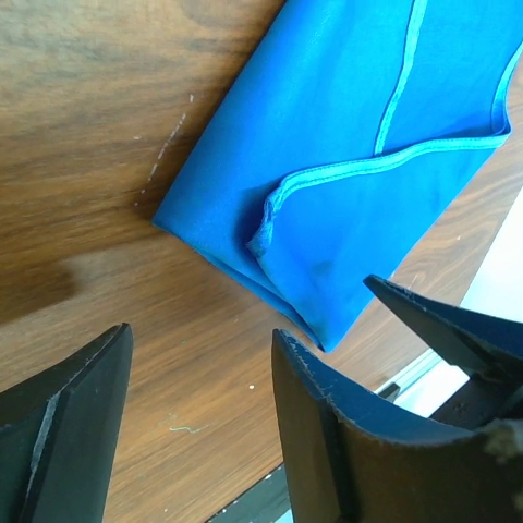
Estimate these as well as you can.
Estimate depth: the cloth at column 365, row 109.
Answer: From the lens, the cloth is about 205 millimeters away.
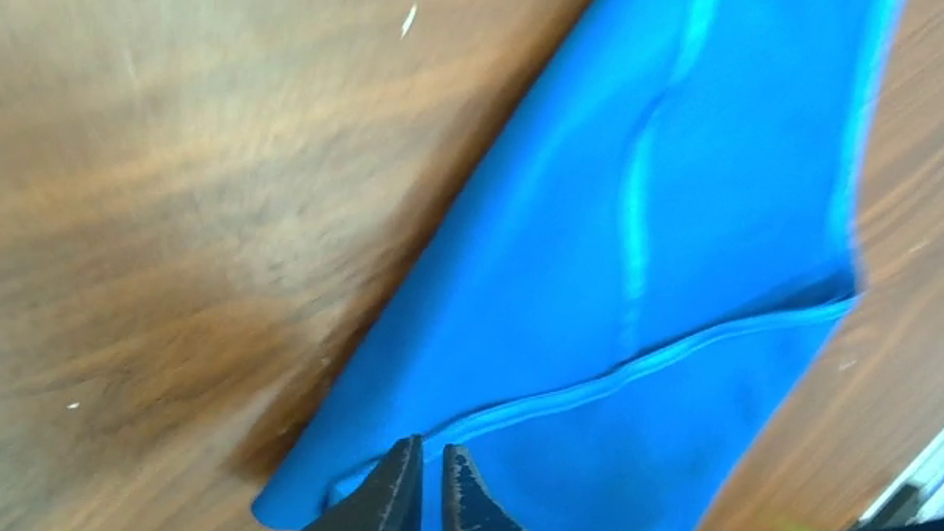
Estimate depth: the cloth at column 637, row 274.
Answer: From the lens, the cloth is about 245 millimeters away.
